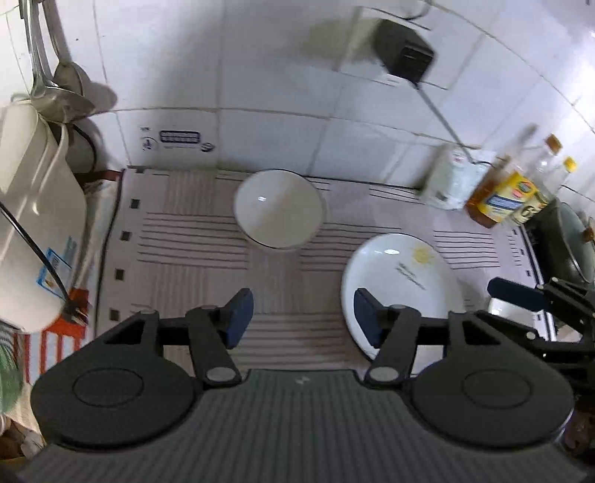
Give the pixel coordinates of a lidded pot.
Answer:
(573, 242)

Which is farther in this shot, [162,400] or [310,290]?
[310,290]

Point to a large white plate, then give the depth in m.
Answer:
(402, 282), 0.386 m

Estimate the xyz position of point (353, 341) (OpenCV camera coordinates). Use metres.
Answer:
(0.076, 0.146, 0.346)

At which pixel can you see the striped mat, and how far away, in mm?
[178,268], 343 mm

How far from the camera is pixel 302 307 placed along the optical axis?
355 mm

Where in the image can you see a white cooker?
[33, 222]

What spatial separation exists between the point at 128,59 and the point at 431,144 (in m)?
0.468

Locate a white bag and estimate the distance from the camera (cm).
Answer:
(453, 178), 42.1 cm

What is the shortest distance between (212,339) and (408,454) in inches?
2.43

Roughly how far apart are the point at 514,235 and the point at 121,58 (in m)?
0.843

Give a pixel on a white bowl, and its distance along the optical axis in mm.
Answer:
(277,207), 389 mm

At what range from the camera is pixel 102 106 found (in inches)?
11.03

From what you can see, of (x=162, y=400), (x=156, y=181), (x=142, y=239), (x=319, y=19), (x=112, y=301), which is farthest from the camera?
(x=156, y=181)

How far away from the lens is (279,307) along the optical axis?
0.349 meters

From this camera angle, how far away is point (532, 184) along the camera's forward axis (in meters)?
0.380

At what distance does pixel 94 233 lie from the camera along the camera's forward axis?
0.331 metres

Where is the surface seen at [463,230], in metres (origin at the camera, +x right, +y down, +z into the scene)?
(0.343, -0.004, 0.495)

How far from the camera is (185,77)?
27.8 centimetres

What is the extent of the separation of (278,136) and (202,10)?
0.216 meters

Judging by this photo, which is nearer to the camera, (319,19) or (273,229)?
(319,19)

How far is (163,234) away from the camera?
0.359m

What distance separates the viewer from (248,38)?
245 millimetres
